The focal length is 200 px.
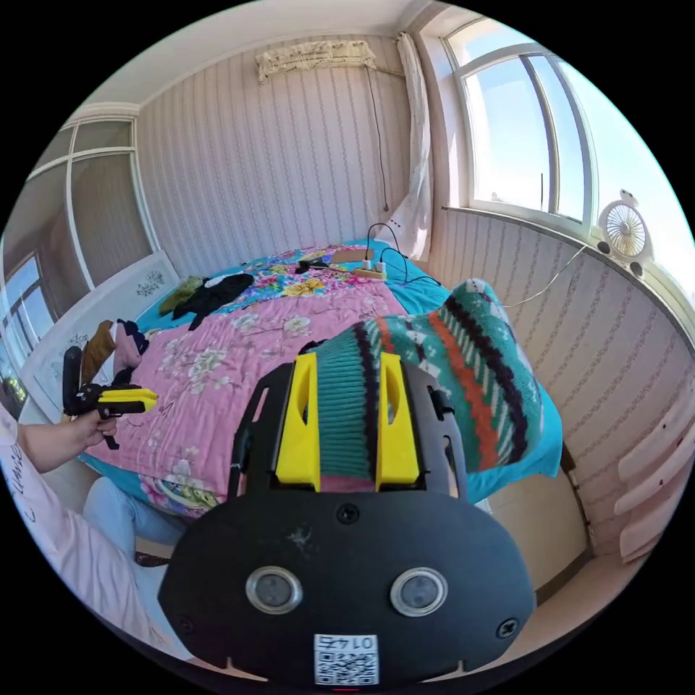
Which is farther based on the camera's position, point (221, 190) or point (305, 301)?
point (221, 190)

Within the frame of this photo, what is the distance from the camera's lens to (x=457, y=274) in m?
1.457

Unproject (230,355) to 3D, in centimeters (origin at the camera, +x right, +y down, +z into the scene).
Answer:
(-41.9, 1.0, 64.7)

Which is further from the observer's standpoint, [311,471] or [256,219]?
[256,219]

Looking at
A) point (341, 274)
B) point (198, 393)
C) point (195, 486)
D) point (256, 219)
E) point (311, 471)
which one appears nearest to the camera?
point (311, 471)

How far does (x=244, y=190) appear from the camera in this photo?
133.4cm

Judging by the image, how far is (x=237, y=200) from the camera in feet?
4.547

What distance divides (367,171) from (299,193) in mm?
640

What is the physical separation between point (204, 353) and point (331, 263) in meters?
0.943

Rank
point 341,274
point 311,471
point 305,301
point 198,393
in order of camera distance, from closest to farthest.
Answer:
point 311,471, point 198,393, point 305,301, point 341,274

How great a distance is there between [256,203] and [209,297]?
1.066m

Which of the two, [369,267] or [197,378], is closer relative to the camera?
[197,378]

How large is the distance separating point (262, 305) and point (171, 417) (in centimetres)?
63.0

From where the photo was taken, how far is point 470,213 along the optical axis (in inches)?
41.19

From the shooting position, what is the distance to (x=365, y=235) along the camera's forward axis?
1.749m

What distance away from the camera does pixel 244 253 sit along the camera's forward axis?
5.666ft

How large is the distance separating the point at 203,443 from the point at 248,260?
193.4 cm

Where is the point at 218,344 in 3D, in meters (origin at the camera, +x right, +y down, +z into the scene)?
(-0.522, -0.032, 0.712)

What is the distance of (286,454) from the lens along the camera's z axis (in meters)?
0.064

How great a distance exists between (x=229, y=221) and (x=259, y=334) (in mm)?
1635

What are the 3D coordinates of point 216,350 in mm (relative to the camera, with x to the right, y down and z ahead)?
(-511, -9, 687)

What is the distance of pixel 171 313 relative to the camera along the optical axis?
3.704 ft

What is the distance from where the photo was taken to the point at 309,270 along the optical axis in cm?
121.3
